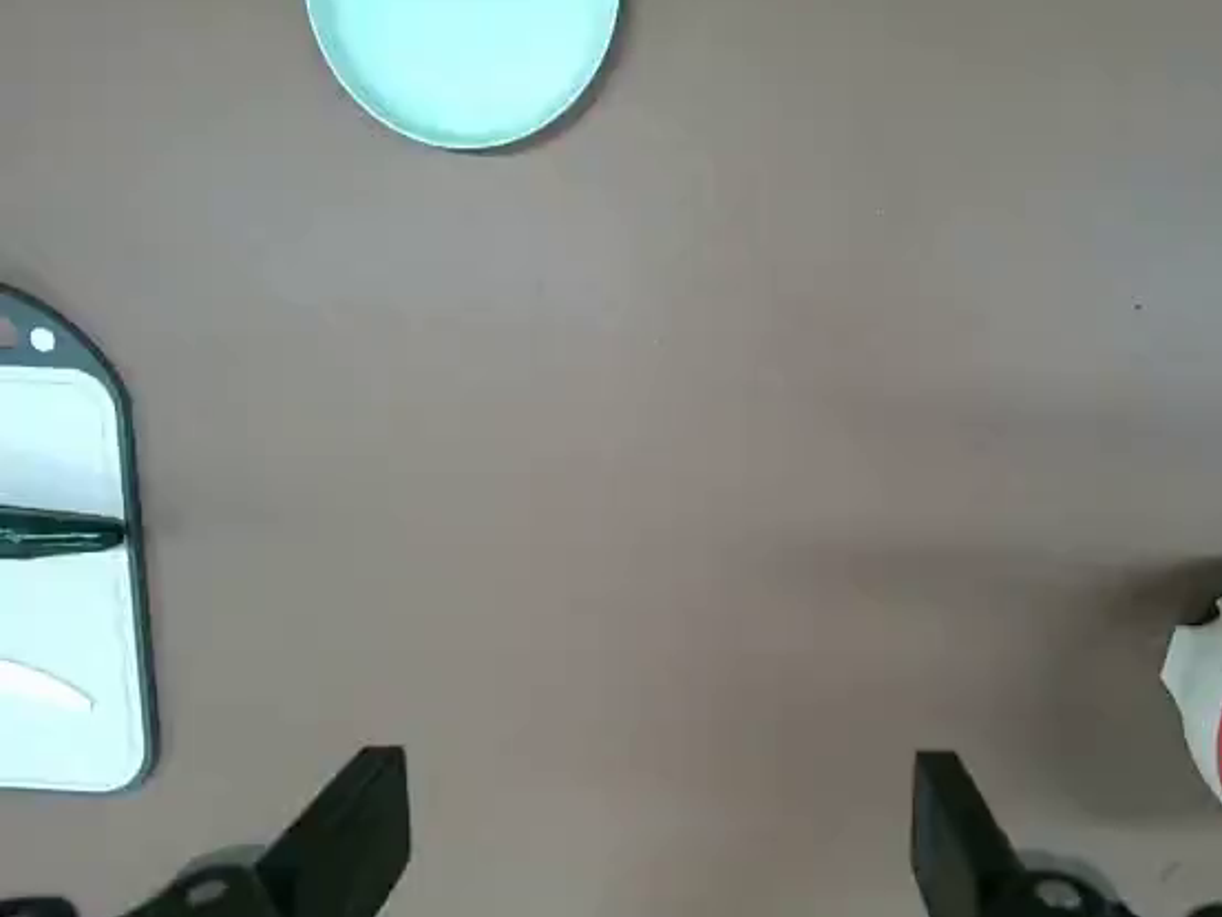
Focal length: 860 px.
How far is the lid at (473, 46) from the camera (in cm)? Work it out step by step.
Real size ≈ 17.3 cm
Endpoints: (319, 46), (608, 46)
Size in the image = 608 − 319 = 289 px
Distance = focal length × real size / size in the image = 860 × 17.3 / 289 = 51.5 cm
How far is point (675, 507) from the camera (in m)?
0.56
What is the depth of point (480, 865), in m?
0.62
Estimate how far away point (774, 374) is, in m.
0.55
